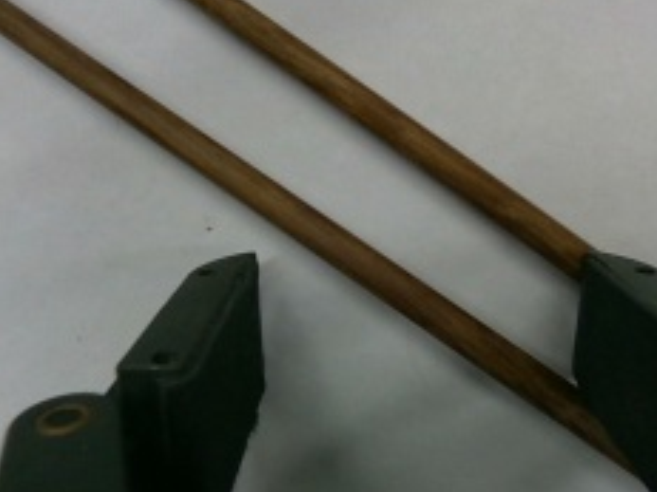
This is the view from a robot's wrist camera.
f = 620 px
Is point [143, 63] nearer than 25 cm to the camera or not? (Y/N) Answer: Y
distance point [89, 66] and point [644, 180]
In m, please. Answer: 0.099
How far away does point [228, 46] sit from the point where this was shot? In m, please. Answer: 0.109
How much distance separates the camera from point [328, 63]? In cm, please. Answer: 10.7
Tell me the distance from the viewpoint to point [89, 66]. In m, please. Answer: 0.110
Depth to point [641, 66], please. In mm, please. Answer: 106
